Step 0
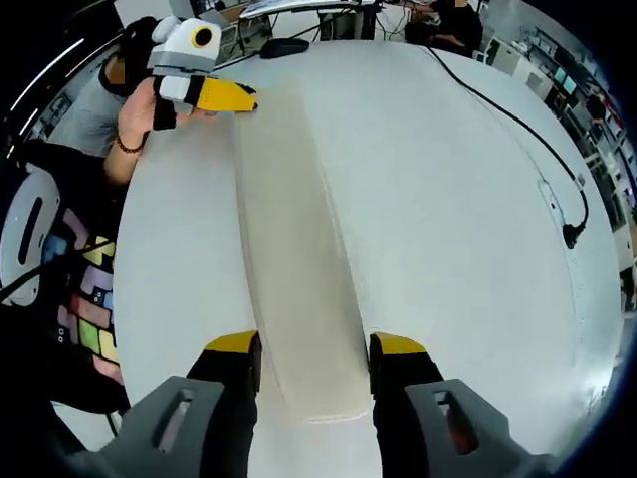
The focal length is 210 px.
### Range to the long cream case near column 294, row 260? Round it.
10 cm

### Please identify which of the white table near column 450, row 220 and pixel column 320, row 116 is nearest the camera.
the white table near column 450, row 220

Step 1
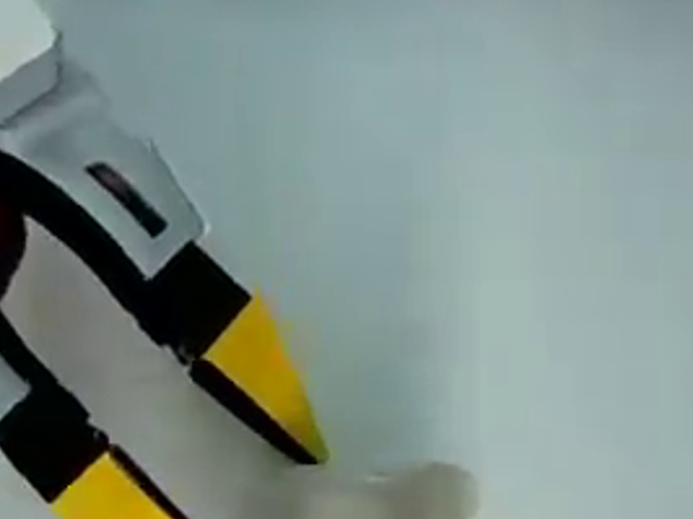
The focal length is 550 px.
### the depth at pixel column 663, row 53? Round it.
24 cm

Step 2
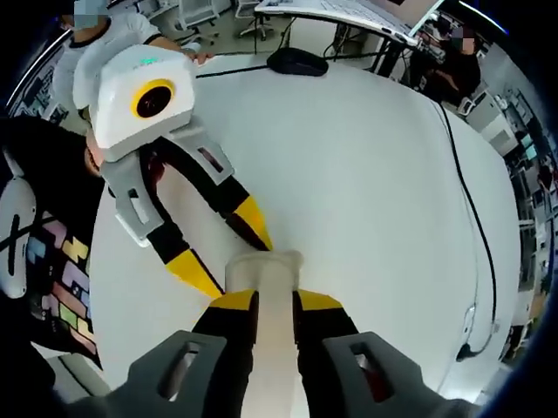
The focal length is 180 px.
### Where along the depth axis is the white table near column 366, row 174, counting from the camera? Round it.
19 cm

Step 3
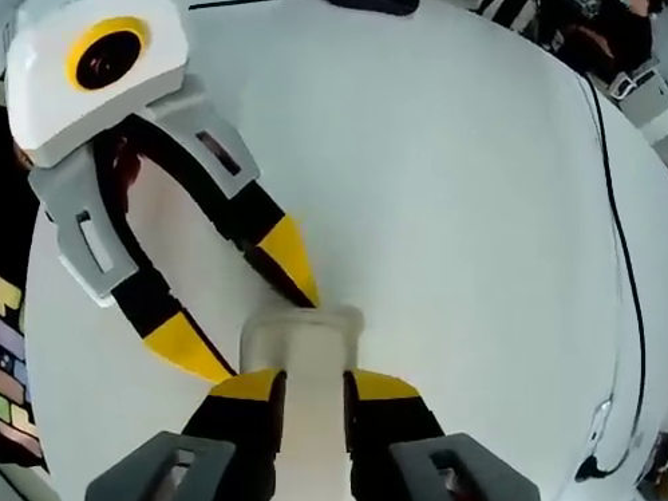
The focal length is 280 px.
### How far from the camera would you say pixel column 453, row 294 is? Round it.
16 cm

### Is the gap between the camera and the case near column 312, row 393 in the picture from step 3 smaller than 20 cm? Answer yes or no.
yes

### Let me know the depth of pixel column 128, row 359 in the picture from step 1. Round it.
17 cm

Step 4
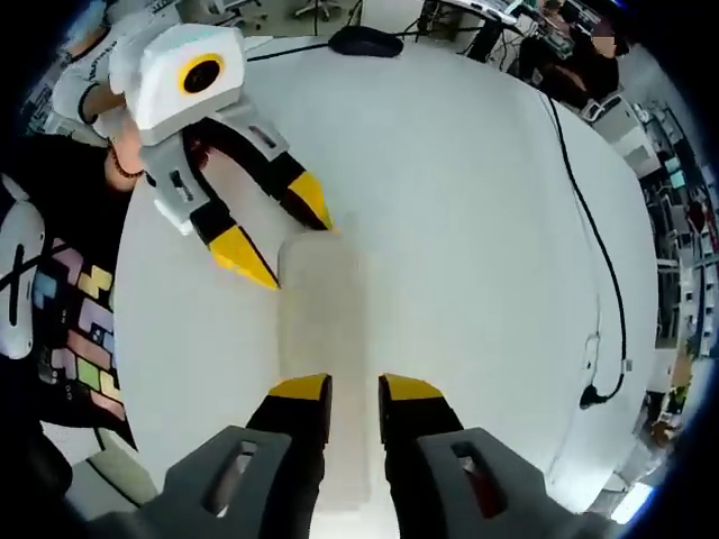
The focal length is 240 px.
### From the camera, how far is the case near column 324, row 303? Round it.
15 cm

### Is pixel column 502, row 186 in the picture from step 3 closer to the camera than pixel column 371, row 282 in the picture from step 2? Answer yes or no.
no

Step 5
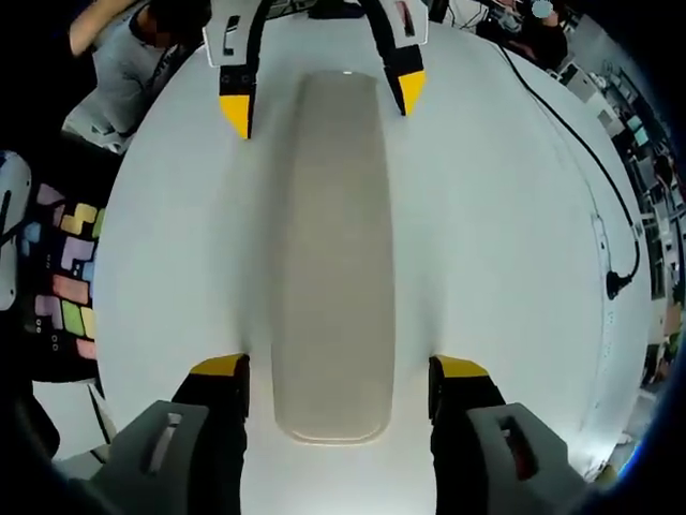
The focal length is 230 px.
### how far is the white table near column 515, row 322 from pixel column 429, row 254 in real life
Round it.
8 cm

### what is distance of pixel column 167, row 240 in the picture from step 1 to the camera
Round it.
13 cm

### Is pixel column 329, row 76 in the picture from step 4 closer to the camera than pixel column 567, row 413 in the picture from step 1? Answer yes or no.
no

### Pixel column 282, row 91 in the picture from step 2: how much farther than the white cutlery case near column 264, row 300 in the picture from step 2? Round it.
8 cm

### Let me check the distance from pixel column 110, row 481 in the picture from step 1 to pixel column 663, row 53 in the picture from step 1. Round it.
30 cm

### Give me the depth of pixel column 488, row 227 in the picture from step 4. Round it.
19 cm

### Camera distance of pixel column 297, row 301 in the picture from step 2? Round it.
9 cm

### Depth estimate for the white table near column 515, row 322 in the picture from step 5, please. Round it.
12 cm

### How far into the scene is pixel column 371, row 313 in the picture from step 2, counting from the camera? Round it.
14 cm

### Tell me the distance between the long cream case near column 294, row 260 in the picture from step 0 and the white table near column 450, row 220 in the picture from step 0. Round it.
14 cm

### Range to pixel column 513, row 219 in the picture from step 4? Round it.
19 cm

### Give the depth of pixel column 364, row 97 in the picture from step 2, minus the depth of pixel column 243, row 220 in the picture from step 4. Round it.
5 cm

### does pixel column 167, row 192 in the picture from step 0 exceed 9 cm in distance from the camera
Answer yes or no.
yes

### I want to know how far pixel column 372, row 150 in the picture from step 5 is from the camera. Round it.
14 cm

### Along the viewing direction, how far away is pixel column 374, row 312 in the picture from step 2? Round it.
14 cm

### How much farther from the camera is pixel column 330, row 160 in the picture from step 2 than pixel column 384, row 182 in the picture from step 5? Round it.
5 cm

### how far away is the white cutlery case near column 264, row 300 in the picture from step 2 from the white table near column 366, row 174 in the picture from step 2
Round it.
16 cm

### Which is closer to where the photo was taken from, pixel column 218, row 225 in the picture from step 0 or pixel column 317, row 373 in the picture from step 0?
pixel column 317, row 373 in the picture from step 0

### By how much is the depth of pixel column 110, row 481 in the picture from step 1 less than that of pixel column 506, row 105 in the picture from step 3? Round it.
8 cm

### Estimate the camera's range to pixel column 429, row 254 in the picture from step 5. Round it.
13 cm

